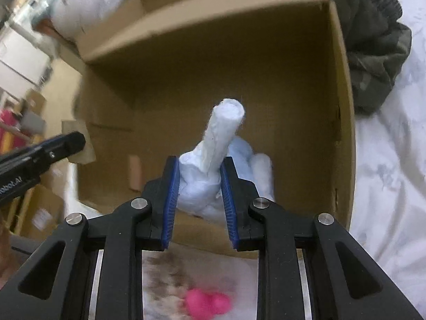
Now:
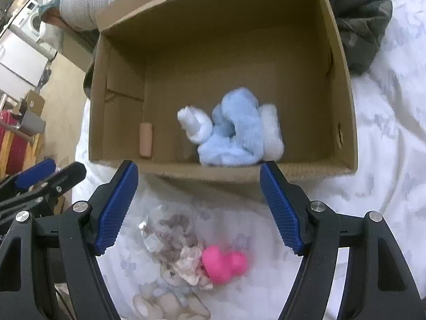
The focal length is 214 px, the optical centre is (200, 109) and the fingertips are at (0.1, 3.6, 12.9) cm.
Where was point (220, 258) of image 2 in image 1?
[203, 299]
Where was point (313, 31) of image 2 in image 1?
[322, 69]
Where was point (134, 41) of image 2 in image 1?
[122, 66]
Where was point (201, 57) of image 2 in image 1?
[194, 90]
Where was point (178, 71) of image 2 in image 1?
[170, 103]
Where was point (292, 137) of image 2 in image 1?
[285, 197]
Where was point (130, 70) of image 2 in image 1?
[117, 98]
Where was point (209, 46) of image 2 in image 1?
[203, 77]
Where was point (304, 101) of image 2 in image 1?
[303, 151]
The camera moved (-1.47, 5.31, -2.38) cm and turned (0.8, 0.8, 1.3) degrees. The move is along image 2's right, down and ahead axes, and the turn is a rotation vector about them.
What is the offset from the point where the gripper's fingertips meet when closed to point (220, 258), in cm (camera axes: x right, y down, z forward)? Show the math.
Match in image 1: (203, 299)
Lens distortion: too large to triangulate
Depth ≈ 17.6 cm
Right of the camera ≈ 2.0 cm
Down from the camera ≈ 14.9 cm
From the fingertips = (right, down, depth) - fingertips = (2.0, 14.9, 17.6) - (0.1, 3.6, 12.9) = (1.9, 11.3, 4.7) cm
Would closing now pinch that exact spot? no
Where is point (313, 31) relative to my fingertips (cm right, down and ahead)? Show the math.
Match in image 1: (322, 69)
Lens distortion: too large to triangulate
Depth ≈ 23.3 cm
Right of the camera ≈ 14.5 cm
Down from the camera ≈ -9.9 cm
From the fingertips = (right, down, depth) - fingertips = (14.5, -9.9, 23.3) - (0.1, 3.6, 12.9) = (14.4, -13.5, 10.4) cm
Would closing now pinch that exact spot? no
